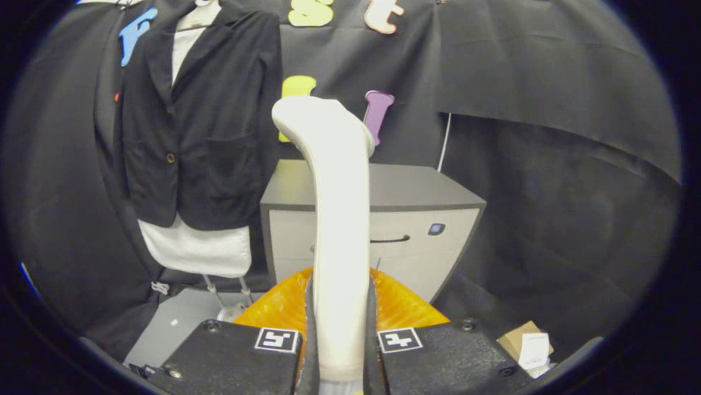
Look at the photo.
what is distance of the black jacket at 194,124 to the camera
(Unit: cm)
39.0 cm
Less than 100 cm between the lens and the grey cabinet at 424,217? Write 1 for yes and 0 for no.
1
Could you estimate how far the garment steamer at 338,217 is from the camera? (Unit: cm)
12.5 cm
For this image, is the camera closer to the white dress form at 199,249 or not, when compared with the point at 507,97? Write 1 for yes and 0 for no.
1
